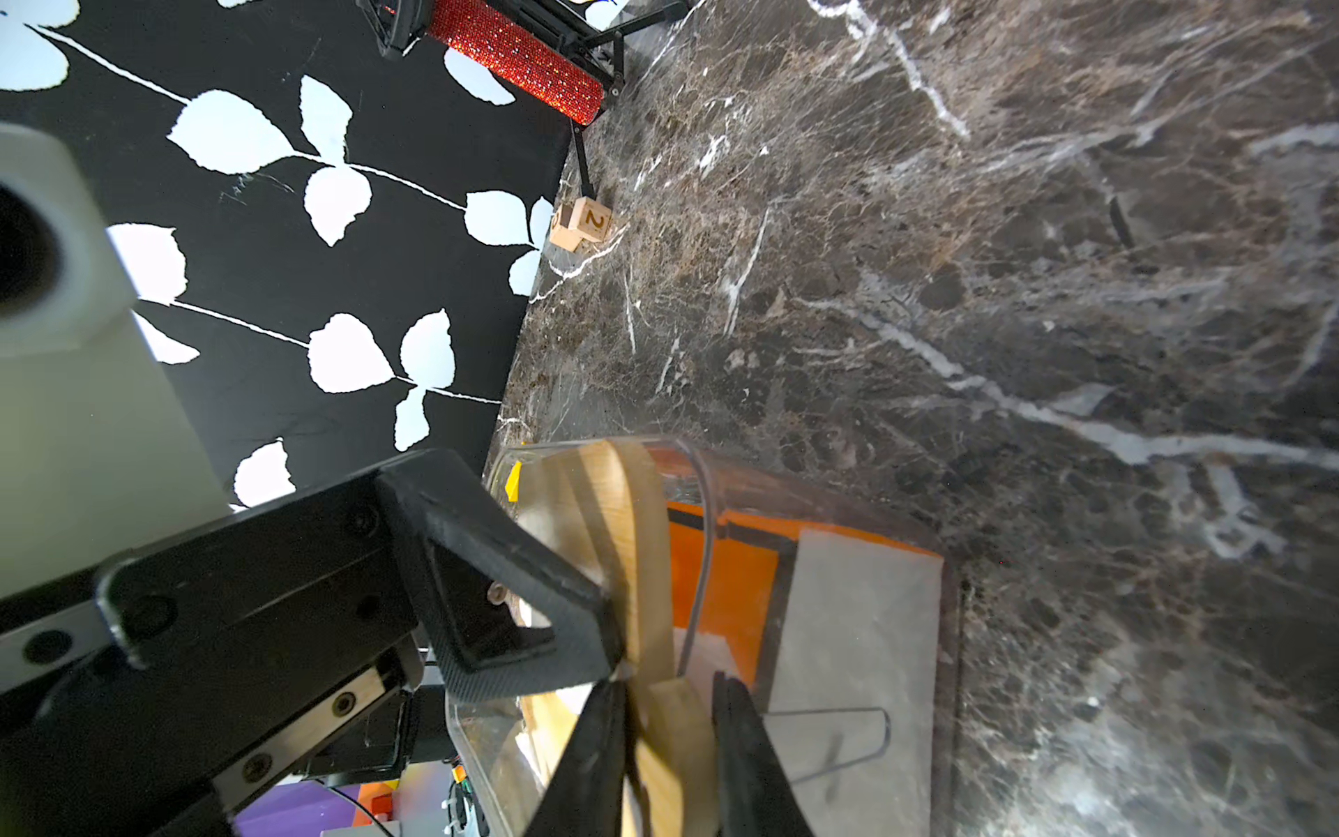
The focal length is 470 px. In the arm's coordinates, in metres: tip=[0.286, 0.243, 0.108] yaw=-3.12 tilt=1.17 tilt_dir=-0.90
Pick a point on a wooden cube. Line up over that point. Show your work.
Wooden cube: at (593, 216)
Going straight down, the gripper lands at: (915, 674)
Offset right in the picture ≈ -0.241 m
Offset up in the picture ≈ 0.350 m
Picture right, in the arm's axes = (cos(yaw), sin(yaw)) = (cos(-3.12), sin(-3.12)) = (-1.000, -0.022)
Picture up, in the arm's axes = (-sin(yaw), cos(yaw)) = (0.022, -1.000)
Move = offset right · picture right + offset up · picture up = -0.241 · (-1.000, -0.022) + 0.350 · (0.022, -1.000) = (0.249, -0.345) m
New position = tip + move = (0.286, 0.243) + (0.249, -0.345) = (0.535, -0.102) m
Length of the move = √(0.249² + (-0.345)²) = 0.425 m
Lined up to begin with (within 0.02 m)? 0.425 ≥ 0.02, so no
